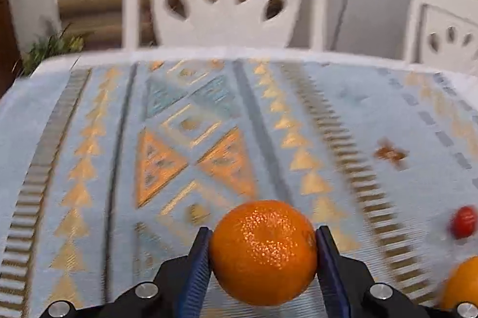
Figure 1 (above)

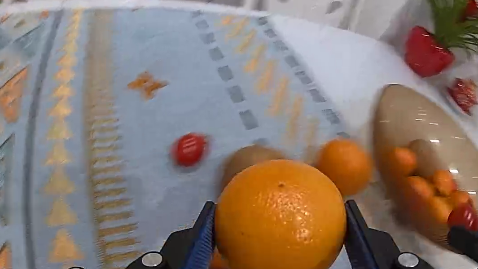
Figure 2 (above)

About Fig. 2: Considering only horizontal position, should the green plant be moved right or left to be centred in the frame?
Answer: Left.
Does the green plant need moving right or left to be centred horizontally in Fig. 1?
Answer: Right.
